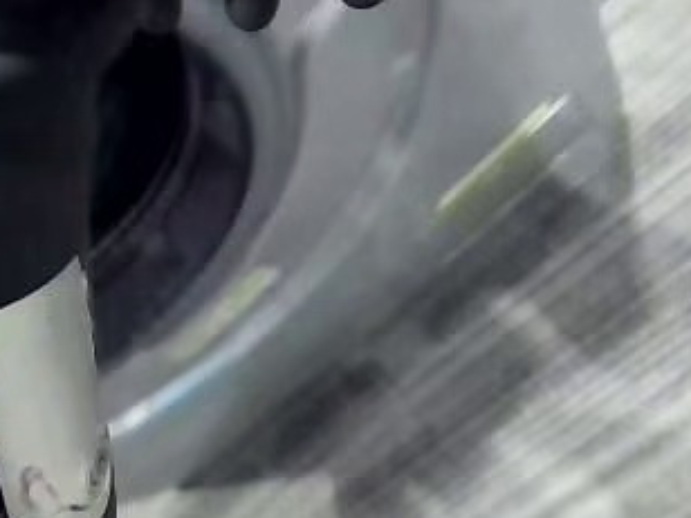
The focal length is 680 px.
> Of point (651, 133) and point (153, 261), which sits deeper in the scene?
My answer is point (651, 133).
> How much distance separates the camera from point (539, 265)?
The depth is 655 mm.
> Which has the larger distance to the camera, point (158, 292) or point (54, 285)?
point (158, 292)
